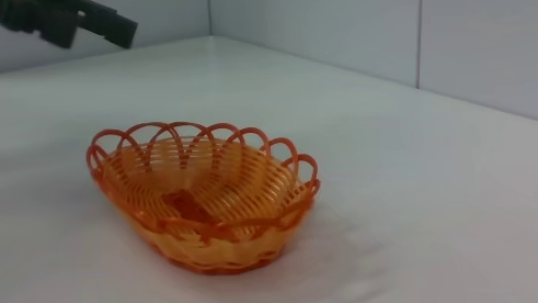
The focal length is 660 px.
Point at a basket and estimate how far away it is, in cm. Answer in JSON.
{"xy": [213, 201], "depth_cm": 43.4}
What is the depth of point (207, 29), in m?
1.020
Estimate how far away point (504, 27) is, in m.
0.584
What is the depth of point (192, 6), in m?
0.999
